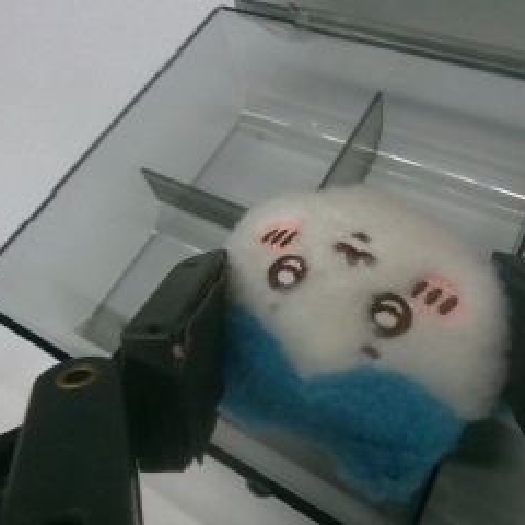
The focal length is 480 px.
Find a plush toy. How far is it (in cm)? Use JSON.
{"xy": [366, 320], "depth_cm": 7.2}
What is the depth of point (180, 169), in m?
0.17
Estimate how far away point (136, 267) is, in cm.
16.8
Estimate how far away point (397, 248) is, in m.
0.08
